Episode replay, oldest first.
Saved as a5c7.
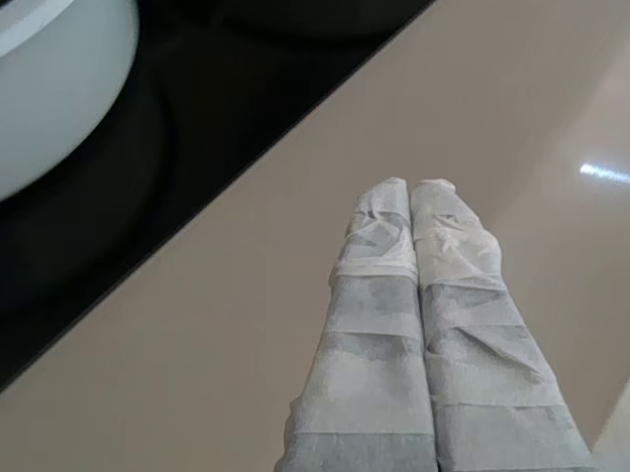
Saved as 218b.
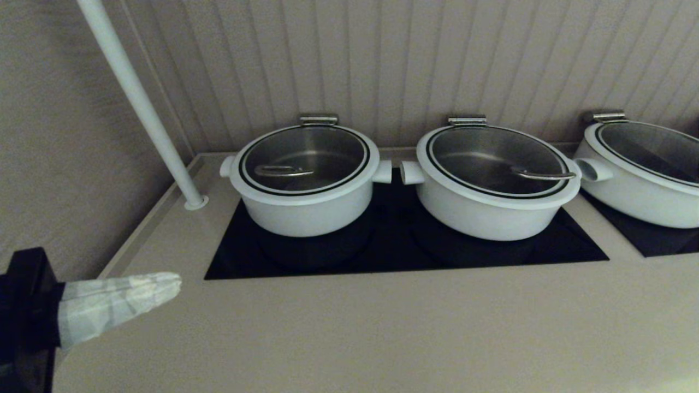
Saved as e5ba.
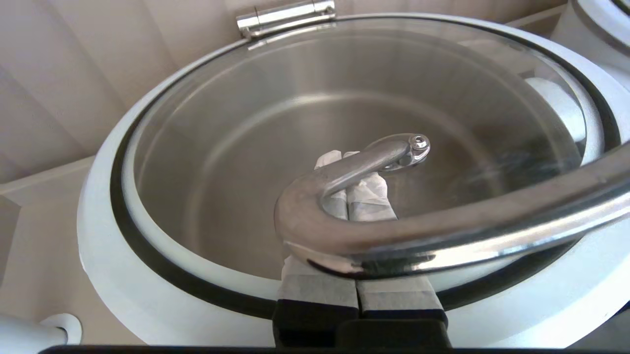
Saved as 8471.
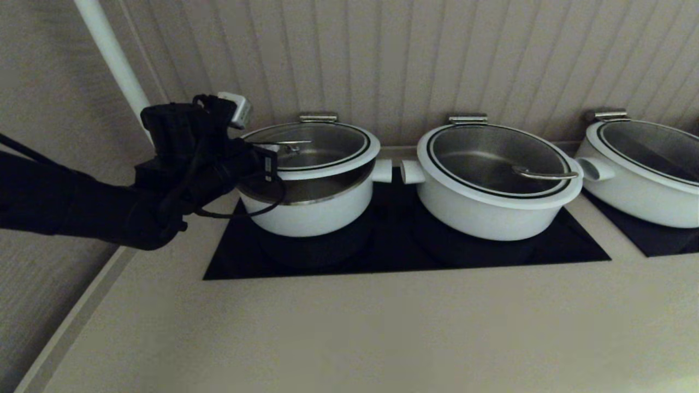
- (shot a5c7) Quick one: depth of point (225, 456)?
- 0.349 m.
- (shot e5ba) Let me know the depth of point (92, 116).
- 0.401 m.
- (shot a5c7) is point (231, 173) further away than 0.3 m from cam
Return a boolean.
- True
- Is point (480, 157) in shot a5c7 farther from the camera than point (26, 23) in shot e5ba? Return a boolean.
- True
